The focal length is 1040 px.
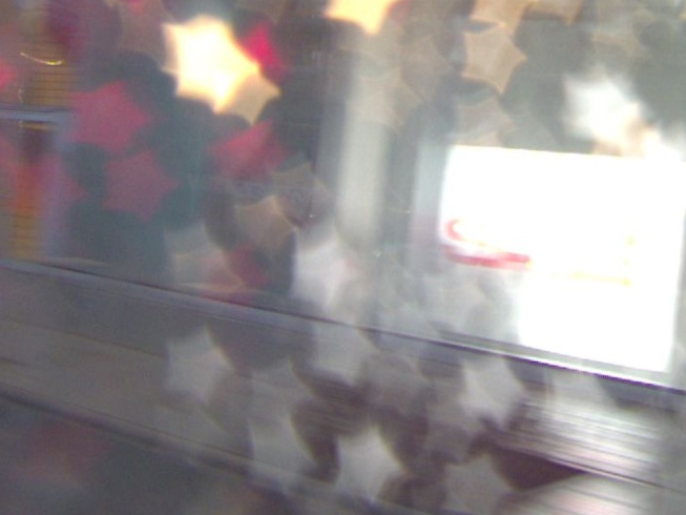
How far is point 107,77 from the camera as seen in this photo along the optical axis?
1537 centimetres

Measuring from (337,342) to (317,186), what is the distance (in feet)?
5.92

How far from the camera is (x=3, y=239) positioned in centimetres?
1683

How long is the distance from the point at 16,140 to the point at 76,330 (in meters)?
6.28

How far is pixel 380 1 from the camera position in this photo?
12537mm

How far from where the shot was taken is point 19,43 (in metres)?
16.6

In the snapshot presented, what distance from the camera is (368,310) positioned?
44.5 feet

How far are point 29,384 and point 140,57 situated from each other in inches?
304

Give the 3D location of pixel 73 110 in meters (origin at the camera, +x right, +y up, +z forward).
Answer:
(-3.85, 2.04, 15.82)

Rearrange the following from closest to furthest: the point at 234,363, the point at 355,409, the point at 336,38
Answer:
the point at 355,409 < the point at 234,363 < the point at 336,38

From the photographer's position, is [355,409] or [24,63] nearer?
[355,409]

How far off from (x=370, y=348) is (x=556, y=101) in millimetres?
3408

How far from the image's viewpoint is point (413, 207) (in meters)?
13.2

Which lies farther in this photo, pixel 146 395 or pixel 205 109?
pixel 205 109

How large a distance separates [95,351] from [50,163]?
6.57 metres

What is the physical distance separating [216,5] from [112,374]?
250 inches

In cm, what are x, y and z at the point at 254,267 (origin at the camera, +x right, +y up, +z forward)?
(-148, -16, 1837)

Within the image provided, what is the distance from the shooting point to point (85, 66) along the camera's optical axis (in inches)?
623

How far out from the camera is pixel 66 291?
1452 cm

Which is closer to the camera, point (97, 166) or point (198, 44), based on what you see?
point (198, 44)

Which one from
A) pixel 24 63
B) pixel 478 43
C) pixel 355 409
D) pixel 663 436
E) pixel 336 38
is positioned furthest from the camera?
pixel 24 63

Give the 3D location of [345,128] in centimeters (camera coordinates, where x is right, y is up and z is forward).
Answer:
(5, 149, 1264)

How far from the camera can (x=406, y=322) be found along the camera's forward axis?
43.4ft
